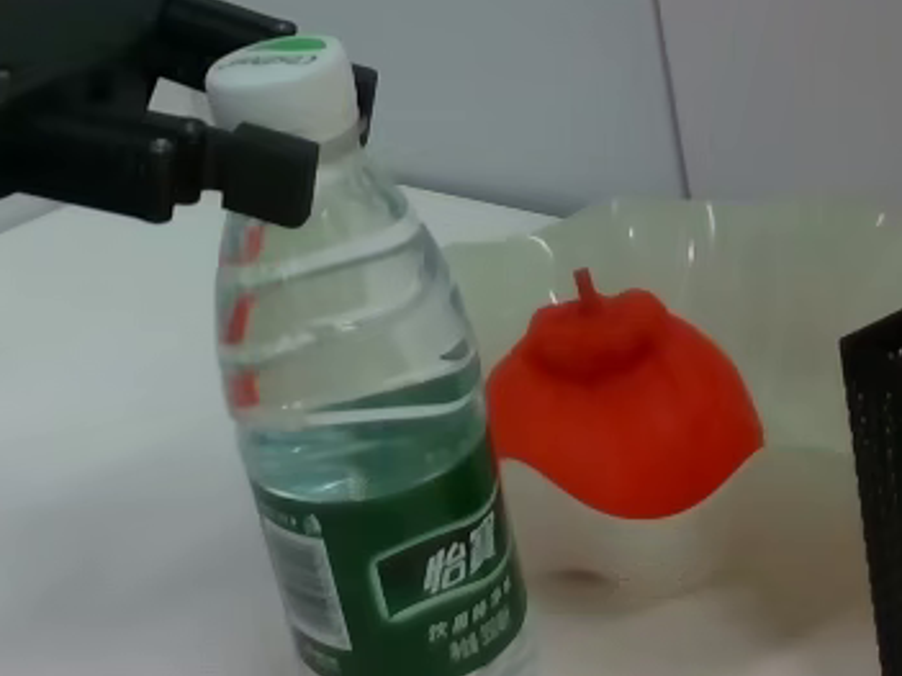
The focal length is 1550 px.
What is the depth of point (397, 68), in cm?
83.5
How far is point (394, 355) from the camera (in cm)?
36.7
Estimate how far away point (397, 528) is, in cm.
37.0
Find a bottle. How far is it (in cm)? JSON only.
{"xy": [348, 345], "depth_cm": 36.6}
